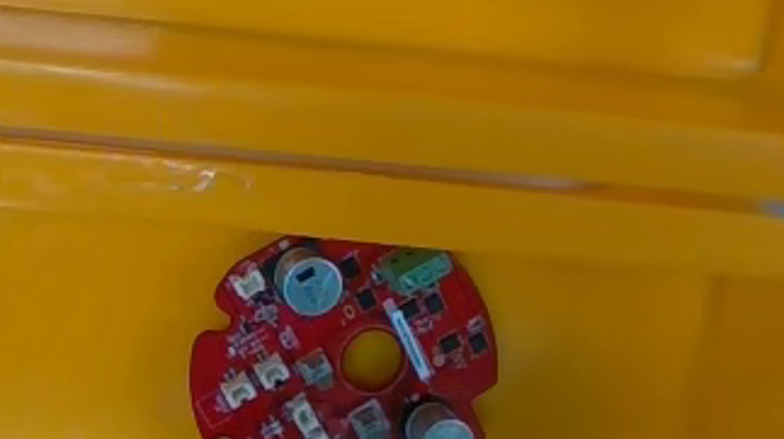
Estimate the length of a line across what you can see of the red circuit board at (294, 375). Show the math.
Real span ≈ 8.8 cm
Edge pixels: (190, 366), (480, 393)
Span in the image = √((480 - 190)² + (393 - 366)²) = 291 px
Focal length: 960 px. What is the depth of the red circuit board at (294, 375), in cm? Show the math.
Distance from the camera = focal length · real span / span in the image = 960 · 8.8 / 291 = 29.0 cm
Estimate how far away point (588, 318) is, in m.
0.286
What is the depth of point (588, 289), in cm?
28.4
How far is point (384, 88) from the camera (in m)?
0.211
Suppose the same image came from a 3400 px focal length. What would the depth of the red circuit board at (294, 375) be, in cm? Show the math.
Distance from the camera = focal length · real span / span in the image = 3400 · 8.8 / 291 = 102.8 cm
